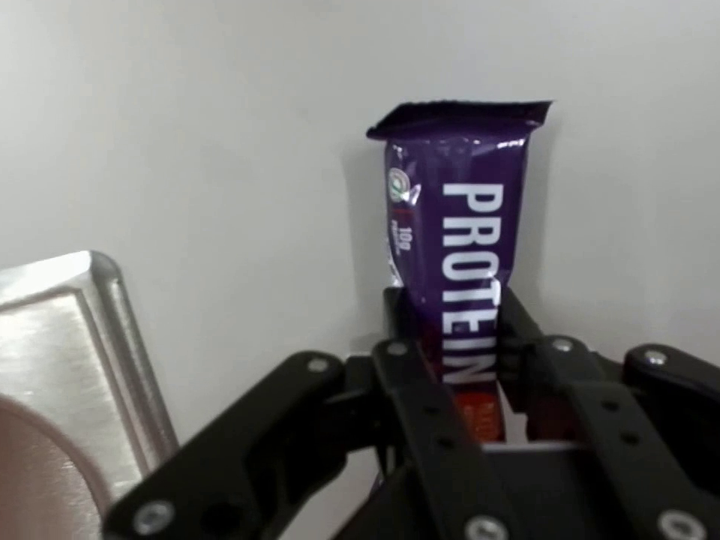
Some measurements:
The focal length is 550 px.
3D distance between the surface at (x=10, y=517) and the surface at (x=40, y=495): 0.5 in
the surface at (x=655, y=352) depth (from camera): 4.8 in
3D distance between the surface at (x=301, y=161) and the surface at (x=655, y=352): 4.1 in
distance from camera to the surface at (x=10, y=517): 7.3 in
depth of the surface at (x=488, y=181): 5.2 in
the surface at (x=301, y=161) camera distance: 6.5 in
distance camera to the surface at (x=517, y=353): 5.6 in
